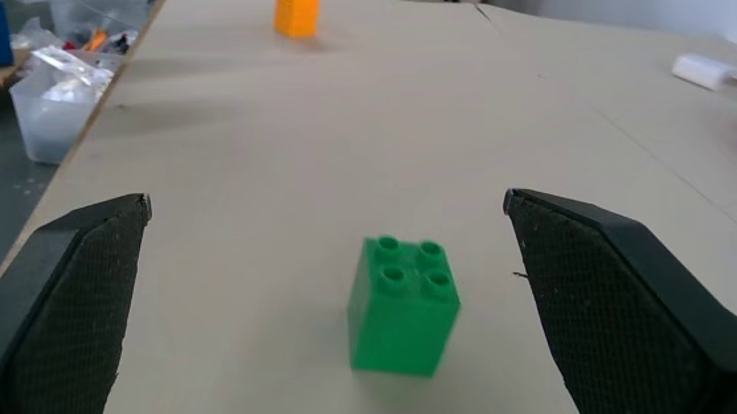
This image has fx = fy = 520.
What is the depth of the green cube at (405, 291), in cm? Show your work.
Physical span ≈ 4.7 cm
Edges: (396, 372), (411, 242)
Span in pixels = √((411 − 396)² + (372 − 242)²) = 131 px
Depth = focal length × physical span / span in pixels = 520 × 4.7 / 131 = 18.7 cm
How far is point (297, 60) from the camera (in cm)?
45.6
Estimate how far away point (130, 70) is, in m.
0.39
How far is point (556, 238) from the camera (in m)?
0.09
